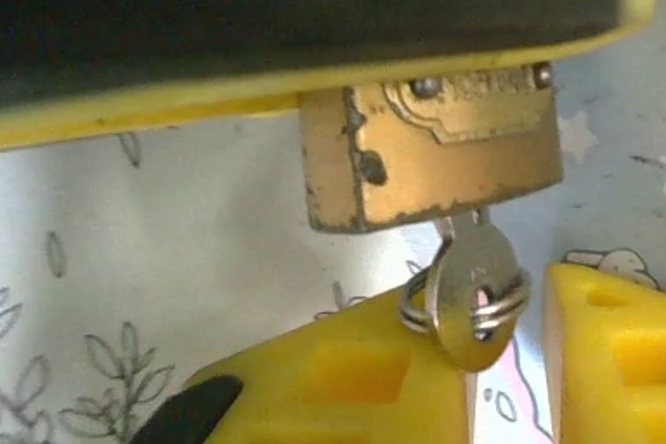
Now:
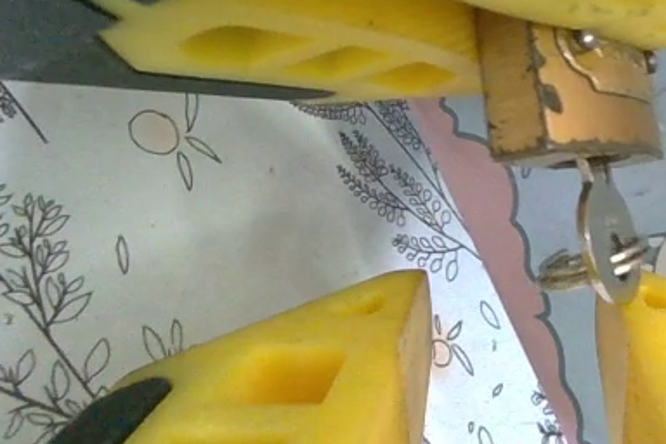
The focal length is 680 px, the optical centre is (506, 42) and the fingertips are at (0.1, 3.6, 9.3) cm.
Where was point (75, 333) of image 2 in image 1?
[2, 356]
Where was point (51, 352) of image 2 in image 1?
out of view
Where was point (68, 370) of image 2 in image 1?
out of view
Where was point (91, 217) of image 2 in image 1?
[13, 215]
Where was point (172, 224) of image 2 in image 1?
[118, 212]
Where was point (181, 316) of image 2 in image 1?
[134, 318]
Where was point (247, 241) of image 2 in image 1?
[211, 226]
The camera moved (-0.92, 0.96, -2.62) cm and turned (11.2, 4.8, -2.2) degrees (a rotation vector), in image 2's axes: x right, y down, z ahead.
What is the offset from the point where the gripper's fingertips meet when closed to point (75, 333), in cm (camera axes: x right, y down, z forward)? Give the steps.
Match in image 1: (2, 356)
Lens distortion: small
Without the rotation = (2, 356) rotated by (-11.2, -4.8, 2.2) degrees = (-183, 543)
Disparity in x = -183 - 75 = -258 px
Pixels from centre = -183 - 506 = -689 px
Depth = (focal length * move right - pixels from centre * move ahead) / disparity = (680 * (-0.92) - (-689) * (-2.62)) / (-258) = (-625.6 - 1805.18) / (-258) = -2430.78 / (-258) = 9.4 cm
Right of the camera = (x - centre x) * depth / focal length = (75 - 506) * 9.4 / 680 = -6.0 cm
Down from the camera = (y - centre y) * depth / focal length = (333 - 42) * 9.4 / 680 = 4.0 cm
Offset = (right, down, depth) - fingertips = (-6.0, 4.0, 9.4) - (0.1, 3.6, 9.3) = (-6.1, 0.4, 0.1) cm
Would the fingertips close on that exact spot? no
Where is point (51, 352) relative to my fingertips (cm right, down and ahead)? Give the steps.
Match in image 1: out of view, so can't triangulate
Depth by eye ~ 9.1 cm
Right of the camera = (x - centre x) * depth / focal length = (51 - 506) * 9.1 / 680 = -6.1 cm
Down from the camera = (y - centre y) * depth / focal length = (352 - 42) * 9.1 / 680 = 4.1 cm
Offset = (right, down, depth) - fingertips = (-6.1, 4.1, 9.1) - (0.1, 3.6, 9.3) = (-6.2, 0.5, -0.2) cm
Would the fingertips close on that exact spot? no
